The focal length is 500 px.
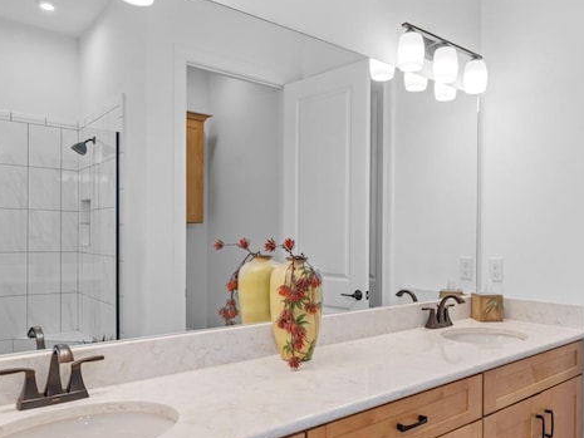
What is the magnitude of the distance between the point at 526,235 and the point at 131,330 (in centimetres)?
173

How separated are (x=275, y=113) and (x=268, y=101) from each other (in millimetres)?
49

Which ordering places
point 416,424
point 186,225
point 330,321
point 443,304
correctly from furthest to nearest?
1. point 443,304
2. point 330,321
3. point 186,225
4. point 416,424

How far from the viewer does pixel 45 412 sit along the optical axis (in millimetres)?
1117

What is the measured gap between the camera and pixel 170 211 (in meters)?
1.47

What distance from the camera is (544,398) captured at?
174 cm

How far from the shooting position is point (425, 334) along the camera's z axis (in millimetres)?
1950

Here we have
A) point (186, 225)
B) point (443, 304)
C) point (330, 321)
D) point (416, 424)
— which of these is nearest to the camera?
point (416, 424)

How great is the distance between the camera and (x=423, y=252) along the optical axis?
2209 mm

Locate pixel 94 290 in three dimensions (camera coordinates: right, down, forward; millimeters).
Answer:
(-512, 188, 1355)

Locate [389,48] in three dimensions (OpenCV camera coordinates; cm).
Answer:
(41, -72, 209)

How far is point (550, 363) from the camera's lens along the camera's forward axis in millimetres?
1783

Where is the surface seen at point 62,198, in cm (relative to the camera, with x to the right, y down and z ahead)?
(-57, -5, 131)

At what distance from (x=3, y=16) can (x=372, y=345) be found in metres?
1.42

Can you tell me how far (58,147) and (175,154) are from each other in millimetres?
303

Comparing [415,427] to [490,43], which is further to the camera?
[490,43]

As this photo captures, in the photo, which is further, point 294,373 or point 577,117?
point 577,117

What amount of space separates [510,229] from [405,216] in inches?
21.9

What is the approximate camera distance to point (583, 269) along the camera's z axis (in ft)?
6.56

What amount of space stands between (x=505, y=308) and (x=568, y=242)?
419 millimetres

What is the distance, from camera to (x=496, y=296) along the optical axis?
2191 millimetres

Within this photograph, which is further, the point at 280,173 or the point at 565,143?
the point at 565,143

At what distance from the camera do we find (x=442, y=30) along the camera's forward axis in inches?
90.0
